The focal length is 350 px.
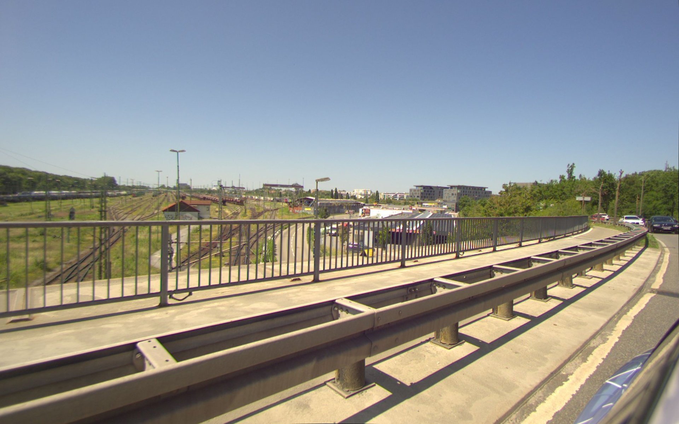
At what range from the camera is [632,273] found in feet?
25.4

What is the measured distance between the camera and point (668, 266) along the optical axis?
938 centimetres

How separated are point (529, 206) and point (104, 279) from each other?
55.8 m

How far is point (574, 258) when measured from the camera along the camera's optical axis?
512 cm

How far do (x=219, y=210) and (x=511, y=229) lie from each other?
47548mm

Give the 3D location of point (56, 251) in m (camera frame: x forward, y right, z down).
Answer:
(48.30, -38.27, 5.72)

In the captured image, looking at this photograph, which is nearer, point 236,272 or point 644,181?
point 236,272

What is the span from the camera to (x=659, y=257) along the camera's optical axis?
10.8m

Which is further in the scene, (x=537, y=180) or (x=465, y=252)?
(x=537, y=180)

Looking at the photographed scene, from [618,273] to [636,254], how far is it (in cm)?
479

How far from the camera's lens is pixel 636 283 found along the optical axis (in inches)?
266

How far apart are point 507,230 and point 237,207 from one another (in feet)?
152

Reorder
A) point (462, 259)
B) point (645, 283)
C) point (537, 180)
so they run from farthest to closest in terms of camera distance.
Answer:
point (537, 180) > point (462, 259) > point (645, 283)

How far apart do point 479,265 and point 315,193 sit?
12263 mm

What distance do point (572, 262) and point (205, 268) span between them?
144 ft

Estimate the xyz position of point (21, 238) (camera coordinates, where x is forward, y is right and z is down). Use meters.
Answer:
(59.98, -53.57, 5.03)

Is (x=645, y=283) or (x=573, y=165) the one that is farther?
(x=573, y=165)

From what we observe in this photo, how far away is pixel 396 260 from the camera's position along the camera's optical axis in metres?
7.14

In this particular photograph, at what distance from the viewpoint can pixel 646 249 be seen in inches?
500

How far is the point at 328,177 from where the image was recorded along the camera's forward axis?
757 inches

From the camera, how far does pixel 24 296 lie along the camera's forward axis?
3136 cm

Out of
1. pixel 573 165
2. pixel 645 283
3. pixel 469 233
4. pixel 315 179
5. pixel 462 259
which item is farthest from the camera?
pixel 573 165

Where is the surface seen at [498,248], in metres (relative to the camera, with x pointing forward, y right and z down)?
(10.71, 4.99, 1.21)
